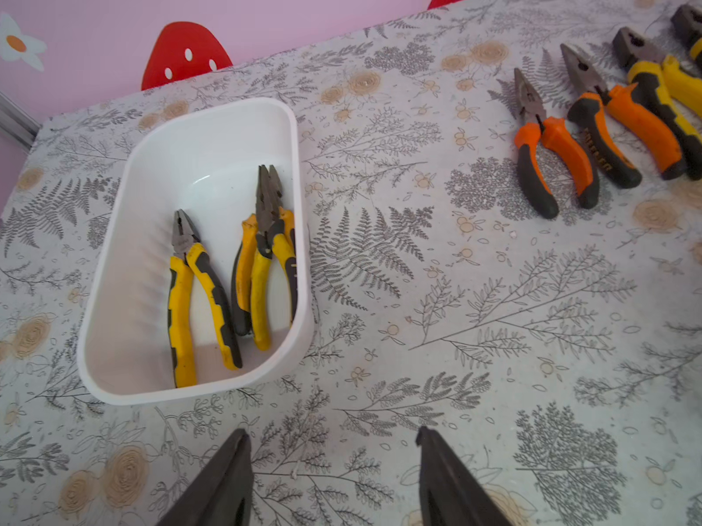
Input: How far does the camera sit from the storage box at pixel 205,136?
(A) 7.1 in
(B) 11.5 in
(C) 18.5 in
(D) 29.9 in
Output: B
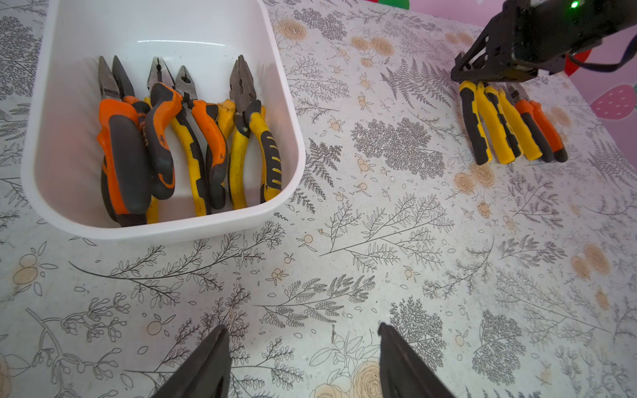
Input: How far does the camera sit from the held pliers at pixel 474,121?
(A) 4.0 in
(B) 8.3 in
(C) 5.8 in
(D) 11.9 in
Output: D
